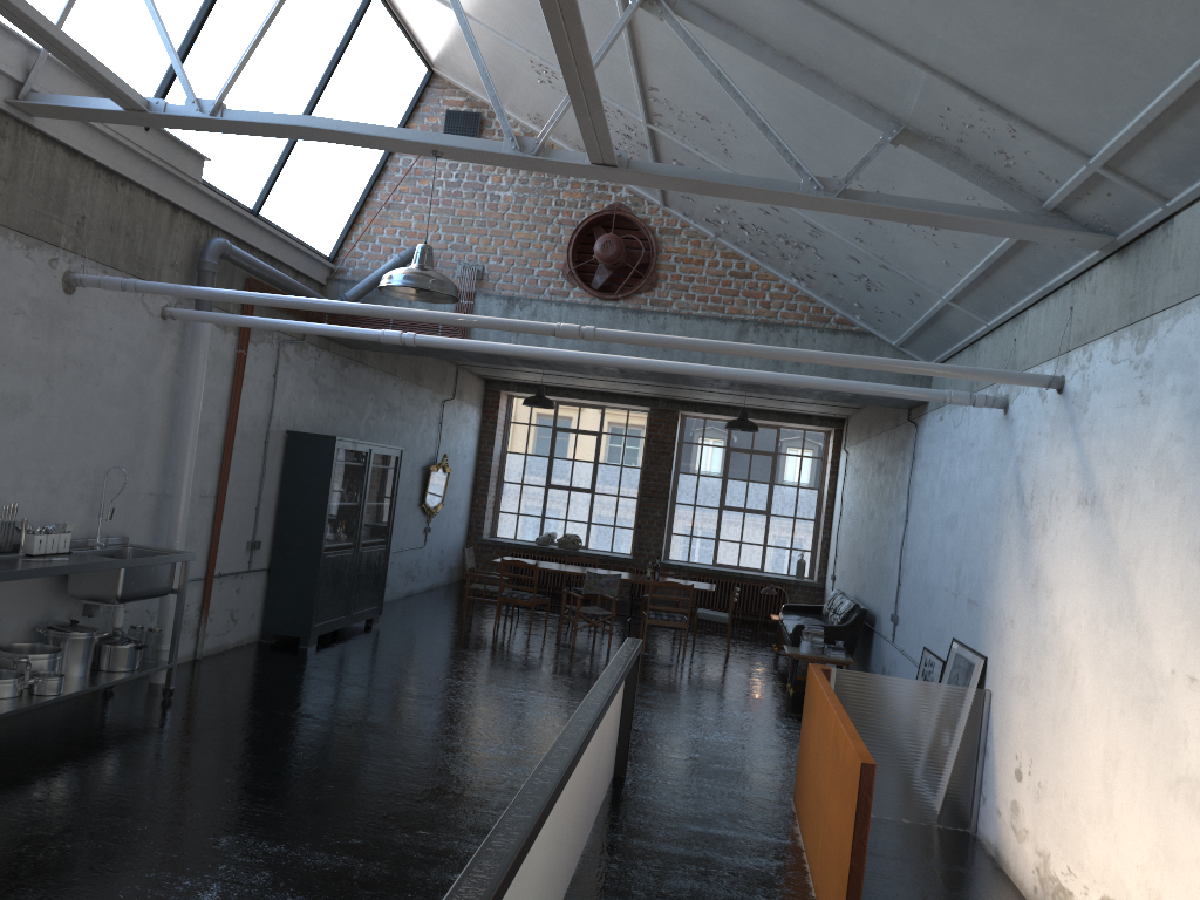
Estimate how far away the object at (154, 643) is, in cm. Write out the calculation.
Opposite edges: (154, 626), (151, 663)
True size ≈ 30.1 cm
Apparent size = √((154 - 151)² + (663 - 626)²) = 37 px
Focal length ≈ 1040 px
Distance = focal length × true size / apparent size = 1040 × 30.1 / 37 = 846.1 cm
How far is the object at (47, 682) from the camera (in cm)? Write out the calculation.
Opposite edges: (30, 684), (63, 684)
True size ≈ 22.1 cm
Apparent size = 63 - 30 = 33 px
Distance = focal length × true size / apparent size = 1040 × 22.1 / 33 = 696.5 cm
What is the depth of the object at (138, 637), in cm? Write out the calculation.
Opposite edges: (138, 624), (138, 650)
True size ≈ 20.6 cm
Apparent size = 650 - 624 = 26 px
Distance = focal length × true size / apparent size = 1040 × 20.6 / 26 = 824.0 cm
